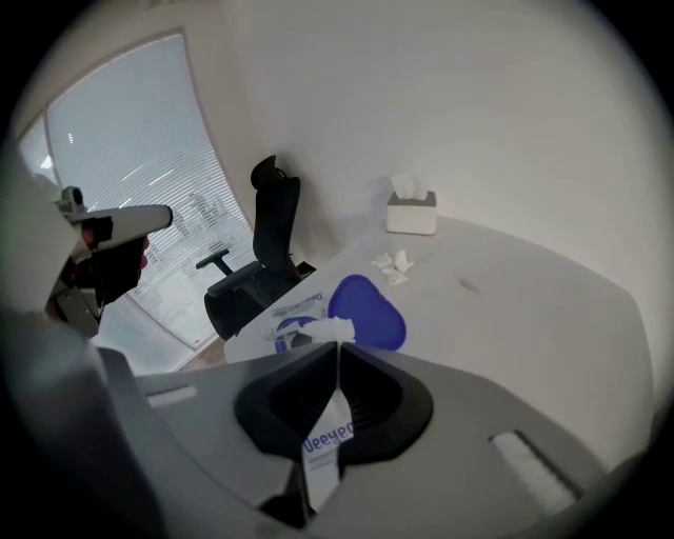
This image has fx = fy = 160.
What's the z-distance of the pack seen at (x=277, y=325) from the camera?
Roughly 21.2 centimetres

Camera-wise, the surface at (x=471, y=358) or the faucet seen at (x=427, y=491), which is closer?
Not in frame

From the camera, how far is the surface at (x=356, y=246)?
Roughly 36.9 centimetres

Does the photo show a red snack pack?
No

